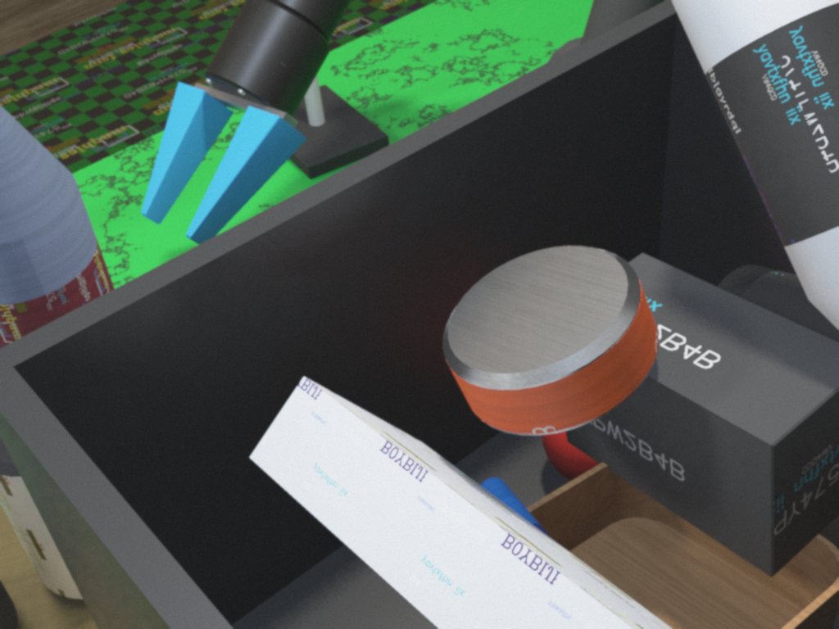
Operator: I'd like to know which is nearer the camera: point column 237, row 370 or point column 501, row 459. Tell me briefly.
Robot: Point column 237, row 370, it seems.
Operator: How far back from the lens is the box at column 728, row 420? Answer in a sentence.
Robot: The depth is 41.5 centimetres.
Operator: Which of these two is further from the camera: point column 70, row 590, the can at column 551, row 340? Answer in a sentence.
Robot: Point column 70, row 590 is further.
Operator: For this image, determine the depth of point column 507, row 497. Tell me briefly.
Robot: Maybe 46.8 centimetres.
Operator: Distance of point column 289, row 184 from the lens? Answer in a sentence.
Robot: I'd estimate 86.8 centimetres.
